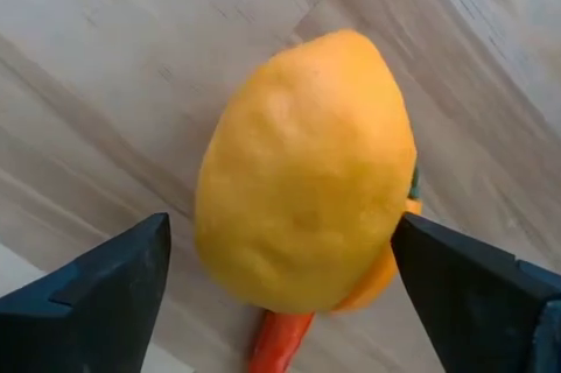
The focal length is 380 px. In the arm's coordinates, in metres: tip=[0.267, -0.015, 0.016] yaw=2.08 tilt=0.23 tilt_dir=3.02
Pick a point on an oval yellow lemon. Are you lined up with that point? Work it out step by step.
Oval yellow lemon: pixel (303, 175)
Spot straight below the gripper: (289, 228)
Error right in the image ≈ -0.002 m
Error up in the image ≈ 0.019 m
Image right, in the arm's axes = (cos(yaw), sin(yaw)) = (cos(2.08), sin(2.08)) = (-0.487, 0.873)
Image up, in the arm's axes = (-sin(yaw), cos(yaw)) = (-0.873, -0.487)
Move = error right × image right + error up × image up = -0.002 × (-0.487, 0.873) + 0.019 × (-0.873, -0.487) = (-0.016, -0.011) m
New position = tip + move = (0.267, -0.015) + (-0.016, -0.011) = (0.251, -0.026) m
Length of the move = √((-0.016)² + (-0.011)²) = 0.019 m
Lined up (within 0.02 m)? 0.019 < 0.02, so yes
